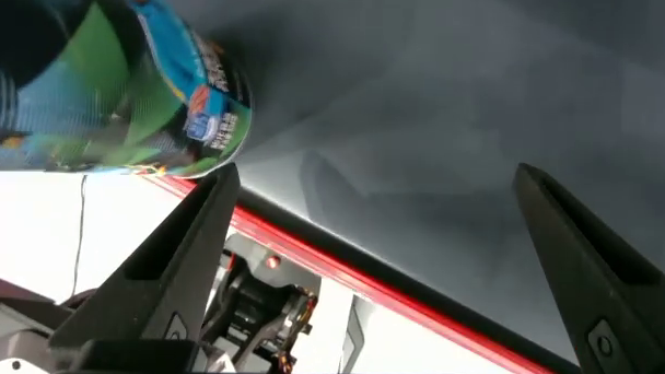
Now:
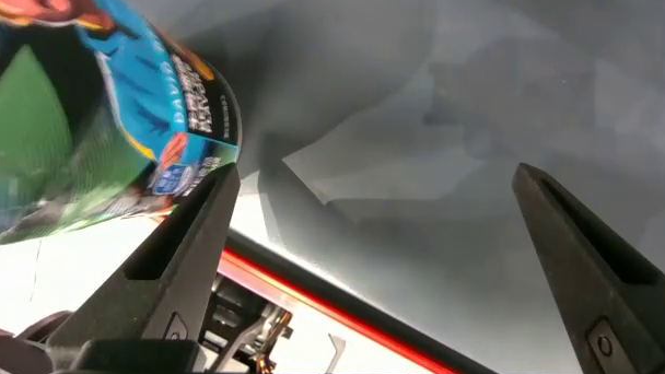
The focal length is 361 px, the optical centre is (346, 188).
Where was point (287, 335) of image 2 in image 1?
[306, 331]
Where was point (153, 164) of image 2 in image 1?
[185, 107]
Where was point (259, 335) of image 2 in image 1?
[280, 331]
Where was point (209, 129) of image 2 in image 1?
[226, 89]
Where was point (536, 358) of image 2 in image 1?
[512, 286]
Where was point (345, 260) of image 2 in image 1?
[342, 203]
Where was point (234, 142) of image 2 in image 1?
[248, 106]
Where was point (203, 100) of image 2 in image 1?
[218, 64]
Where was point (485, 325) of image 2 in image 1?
[465, 257]
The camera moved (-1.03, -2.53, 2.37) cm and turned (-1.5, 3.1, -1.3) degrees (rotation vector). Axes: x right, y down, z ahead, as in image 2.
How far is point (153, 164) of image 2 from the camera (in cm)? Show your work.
In image 1: (185, 107)
Lens distortion: small
Corrected for the turn = (185, 107) rotated by (1.5, -3.1, 1.3) degrees = (162, 91)
Disparity in y = 91 - 164 = -73 px
Pixels from centre = 91 - 188 = -97 px
Depth = (focal length × move down - pixels from centre × move ahead) / disparity = (361 × (-2.53) - (-97) × 2.37) / (-73) = (-913.33 - (-229.89)) / (-73) = -683.44 / (-73) = 9.4 cm
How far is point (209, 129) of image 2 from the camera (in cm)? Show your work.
In image 1: (226, 89)
Lens distortion: small
Corrected for the turn = (226, 89) rotated by (1.5, -3.1, 1.3) degrees = (205, 74)
Disparity in y = 74 - 129 = -55 px
Pixels from centre = 74 - 188 = -114 px
Depth = (focal length × move down - pixels from centre × move ahead) / disparity = (361 × (-2.53) - (-114) × 2.37) / (-55) = (-913.33 - (-270.18)) / (-55) = -643.15 / (-55) = 11.7 cm
